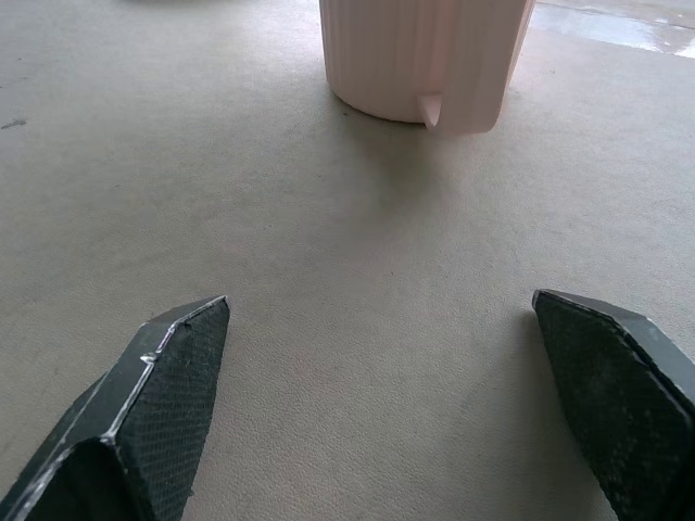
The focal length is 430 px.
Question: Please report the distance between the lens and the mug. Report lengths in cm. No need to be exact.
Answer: That's 13 cm.

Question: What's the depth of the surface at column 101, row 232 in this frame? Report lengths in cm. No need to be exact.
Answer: The surface at column 101, row 232 sits about 12 cm away.

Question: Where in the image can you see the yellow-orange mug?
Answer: This image doesn't seem to have a yellow-orange mug in it.

